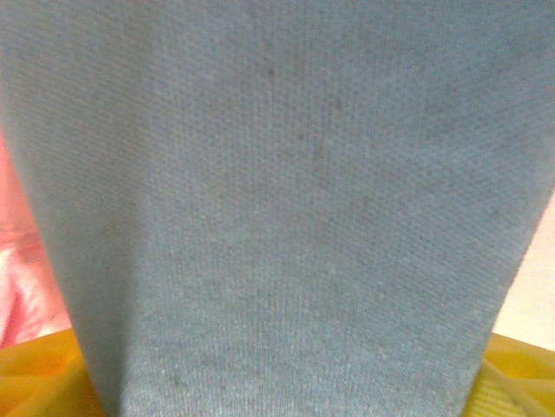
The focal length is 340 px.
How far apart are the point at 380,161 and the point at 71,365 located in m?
0.067

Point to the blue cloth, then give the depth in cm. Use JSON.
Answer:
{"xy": [277, 208], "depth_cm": 5.4}

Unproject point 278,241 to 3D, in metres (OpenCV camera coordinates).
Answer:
(0.000, 0.005, 0.055)

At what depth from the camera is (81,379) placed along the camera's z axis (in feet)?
0.202

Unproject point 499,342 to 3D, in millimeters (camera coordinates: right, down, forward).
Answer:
(49, 29, 74)

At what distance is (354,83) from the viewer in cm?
4.9

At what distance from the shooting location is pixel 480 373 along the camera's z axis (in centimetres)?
6.2

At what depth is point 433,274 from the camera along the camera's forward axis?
0.180 feet

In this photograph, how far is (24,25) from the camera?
0.046m

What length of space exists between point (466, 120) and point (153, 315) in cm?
5.8

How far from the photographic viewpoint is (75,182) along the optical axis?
0.052 metres

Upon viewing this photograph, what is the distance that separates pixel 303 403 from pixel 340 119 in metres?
0.048

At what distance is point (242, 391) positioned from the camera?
0.058m

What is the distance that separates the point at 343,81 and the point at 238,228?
27 millimetres

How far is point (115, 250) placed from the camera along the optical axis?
55mm
